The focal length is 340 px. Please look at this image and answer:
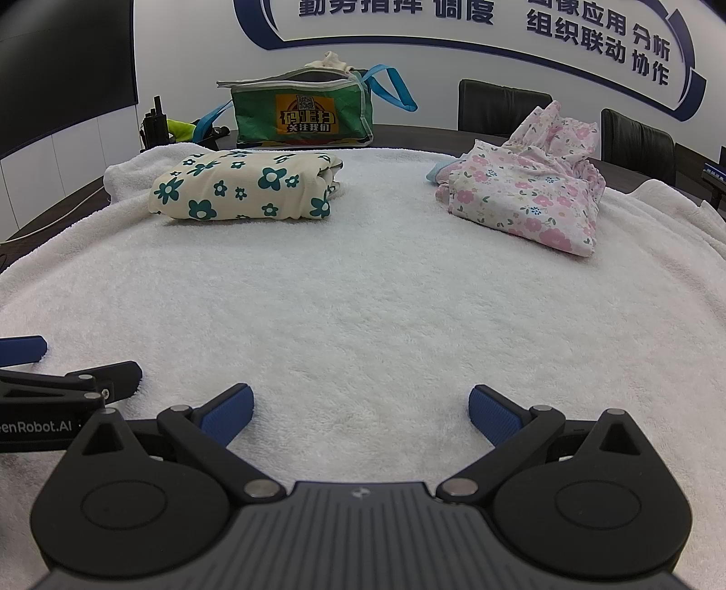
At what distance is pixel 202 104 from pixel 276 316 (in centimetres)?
292.8

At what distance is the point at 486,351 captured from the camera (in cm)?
17.4

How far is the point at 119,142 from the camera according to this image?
172.7cm

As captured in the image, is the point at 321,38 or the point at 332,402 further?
the point at 321,38

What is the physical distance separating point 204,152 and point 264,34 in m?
2.403

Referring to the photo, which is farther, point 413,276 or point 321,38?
point 321,38

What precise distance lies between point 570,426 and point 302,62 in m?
2.742

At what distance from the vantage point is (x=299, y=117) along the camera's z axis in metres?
0.554

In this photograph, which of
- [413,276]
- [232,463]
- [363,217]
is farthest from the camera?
[363,217]

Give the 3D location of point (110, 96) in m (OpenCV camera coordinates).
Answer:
(-1.742, -1.455, 1.488)

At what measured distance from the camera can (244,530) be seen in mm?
43

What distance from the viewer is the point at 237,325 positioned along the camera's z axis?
19.0 cm

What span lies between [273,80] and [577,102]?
2513mm

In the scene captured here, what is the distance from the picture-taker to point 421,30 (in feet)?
5.788

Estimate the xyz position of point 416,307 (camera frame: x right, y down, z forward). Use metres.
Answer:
(0.033, 0.000, 0.204)

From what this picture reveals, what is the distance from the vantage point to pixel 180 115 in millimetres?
2170

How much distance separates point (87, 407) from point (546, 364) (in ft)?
0.686

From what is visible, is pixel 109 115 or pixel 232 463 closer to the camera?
pixel 232 463

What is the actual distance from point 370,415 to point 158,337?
136mm

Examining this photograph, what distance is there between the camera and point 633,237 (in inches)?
12.21

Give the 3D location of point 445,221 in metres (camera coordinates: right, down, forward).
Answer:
(0.078, -0.081, 0.304)

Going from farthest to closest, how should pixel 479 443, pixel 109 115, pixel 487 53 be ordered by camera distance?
pixel 487 53, pixel 109 115, pixel 479 443

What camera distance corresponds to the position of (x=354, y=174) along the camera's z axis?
16.20 inches
